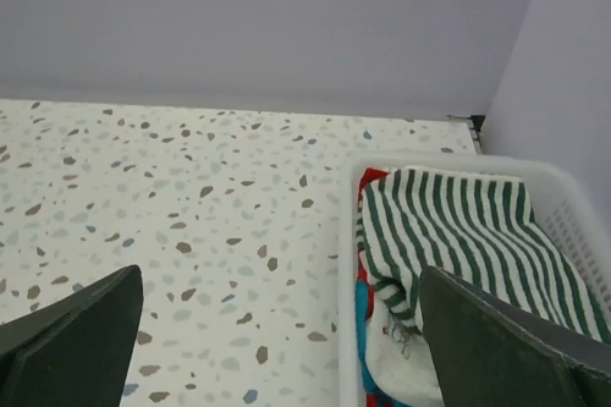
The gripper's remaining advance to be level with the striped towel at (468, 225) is 0.25m.
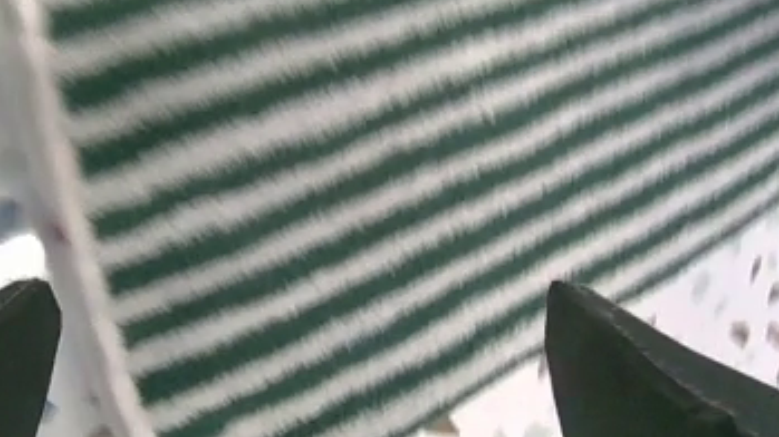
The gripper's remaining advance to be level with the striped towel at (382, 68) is 0.10m.
